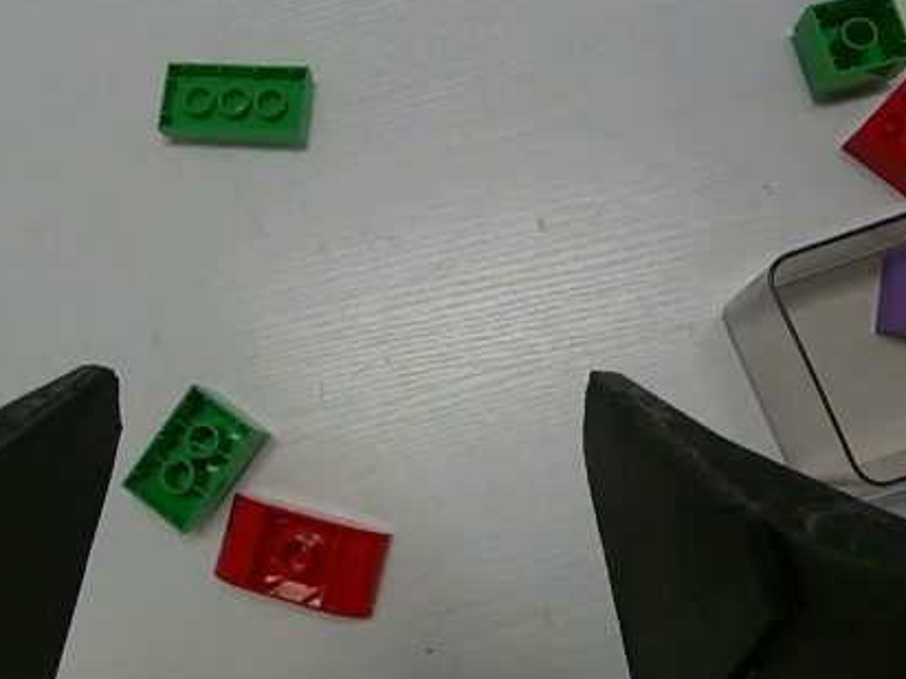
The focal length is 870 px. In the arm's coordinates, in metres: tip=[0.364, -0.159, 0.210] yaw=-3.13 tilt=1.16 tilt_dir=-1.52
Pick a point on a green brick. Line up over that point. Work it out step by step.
Green brick: at (199, 458)
Where the gripper would land: (415, 472)
Offset right in the image ≈ -0.083 m
Offset up in the image ≈ 0.005 m
Image right, in the arm's axes = (cos(yaw), sin(yaw)) = (cos(-3.13), sin(-3.13)) = (-1.000, -0.012)
Image up, in the arm's axes = (-sin(yaw), cos(yaw)) = (0.012, -1.000)
Move = offset right * image right + offset up * image up = -0.083 * (-1.000, -0.012) + 0.005 * (0.012, -1.000) = (0.083, -0.004) m
Target = tip + move = (0.364, -0.159) + (0.083, -0.004) = (0.447, -0.163) m
Length of the move = sqrt(0.083^2 + (-0.004)^2) = 0.083 m
Lined up already (within 0.02 m)? 0.083 >= 0.02, so no
